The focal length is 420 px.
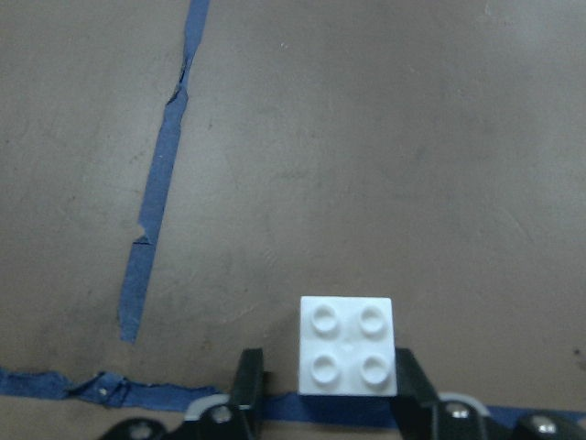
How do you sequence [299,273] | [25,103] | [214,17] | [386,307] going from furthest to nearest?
[214,17]
[25,103]
[299,273]
[386,307]

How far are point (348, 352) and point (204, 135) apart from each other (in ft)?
0.381

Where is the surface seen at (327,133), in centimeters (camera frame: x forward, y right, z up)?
(19.7, 1.3, 3.9)

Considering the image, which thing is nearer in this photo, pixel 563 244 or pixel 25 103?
pixel 563 244

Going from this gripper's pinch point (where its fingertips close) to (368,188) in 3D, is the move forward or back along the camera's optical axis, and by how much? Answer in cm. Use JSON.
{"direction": "forward", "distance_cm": 2.6}

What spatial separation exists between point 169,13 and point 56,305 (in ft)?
0.518

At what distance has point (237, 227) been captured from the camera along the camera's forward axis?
7.00 inches

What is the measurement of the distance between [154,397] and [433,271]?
4.58 inches

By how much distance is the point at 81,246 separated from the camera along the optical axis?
0.571 feet

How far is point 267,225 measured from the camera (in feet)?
0.585

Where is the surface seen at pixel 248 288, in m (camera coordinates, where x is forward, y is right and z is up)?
(0.168, -0.020, -0.028)

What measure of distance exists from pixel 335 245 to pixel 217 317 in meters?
0.055

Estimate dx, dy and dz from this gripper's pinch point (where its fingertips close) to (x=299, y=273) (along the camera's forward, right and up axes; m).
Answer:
(0.011, -0.010, 0.037)

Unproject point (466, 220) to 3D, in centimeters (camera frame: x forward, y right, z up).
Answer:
(18.0, 7.2, -0.1)

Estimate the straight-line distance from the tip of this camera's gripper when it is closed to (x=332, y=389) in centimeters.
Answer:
2.5

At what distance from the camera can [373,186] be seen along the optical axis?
18.6cm

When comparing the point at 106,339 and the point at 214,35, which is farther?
the point at 214,35

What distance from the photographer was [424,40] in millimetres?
220

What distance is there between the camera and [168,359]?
0.516ft

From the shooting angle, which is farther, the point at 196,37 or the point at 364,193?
the point at 196,37

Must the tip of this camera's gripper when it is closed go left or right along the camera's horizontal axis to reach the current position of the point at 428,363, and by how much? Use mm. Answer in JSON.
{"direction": "right", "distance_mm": 37}

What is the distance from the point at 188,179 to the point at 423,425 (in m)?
0.132

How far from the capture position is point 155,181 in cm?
18.6

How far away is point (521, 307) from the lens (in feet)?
0.544

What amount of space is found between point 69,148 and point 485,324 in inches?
7.61

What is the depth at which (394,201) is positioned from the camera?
183 mm

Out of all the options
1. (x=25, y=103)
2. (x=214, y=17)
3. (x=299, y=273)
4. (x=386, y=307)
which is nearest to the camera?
(x=386, y=307)
